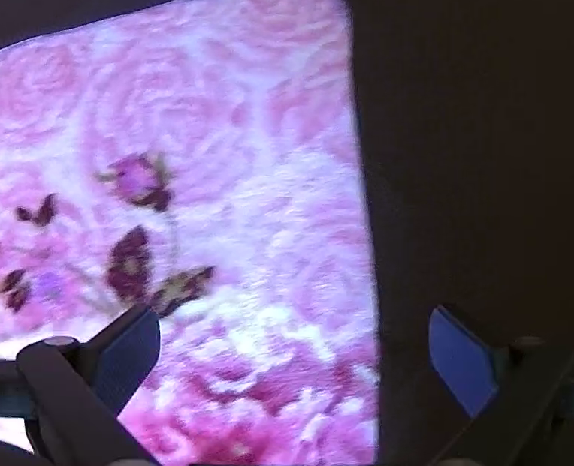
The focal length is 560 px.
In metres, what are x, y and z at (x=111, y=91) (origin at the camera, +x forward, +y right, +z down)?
(0.386, -0.128, -0.101)

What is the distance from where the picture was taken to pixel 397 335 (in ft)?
1.07

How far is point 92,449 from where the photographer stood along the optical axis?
0.231 feet

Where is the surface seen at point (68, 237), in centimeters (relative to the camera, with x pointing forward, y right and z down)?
(34.8, -14.2, 0.4)

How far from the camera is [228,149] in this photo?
370mm

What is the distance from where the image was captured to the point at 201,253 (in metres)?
0.35

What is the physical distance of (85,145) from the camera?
0.37m

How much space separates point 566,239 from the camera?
0.34 meters

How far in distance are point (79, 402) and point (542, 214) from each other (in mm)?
340

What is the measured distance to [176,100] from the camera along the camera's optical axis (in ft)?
1.26

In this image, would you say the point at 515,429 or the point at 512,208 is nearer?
the point at 515,429

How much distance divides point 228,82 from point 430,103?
143 millimetres

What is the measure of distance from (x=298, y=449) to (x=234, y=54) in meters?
0.27

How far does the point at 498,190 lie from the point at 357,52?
0.462ft

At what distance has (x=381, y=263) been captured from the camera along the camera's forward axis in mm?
341

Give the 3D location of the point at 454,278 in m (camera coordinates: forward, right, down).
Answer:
(0.338, 0.103, 0.029)

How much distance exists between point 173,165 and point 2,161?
12.9 cm

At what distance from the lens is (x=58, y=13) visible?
0.40 m

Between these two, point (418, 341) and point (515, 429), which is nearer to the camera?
point (515, 429)

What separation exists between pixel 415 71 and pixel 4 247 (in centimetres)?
31.0
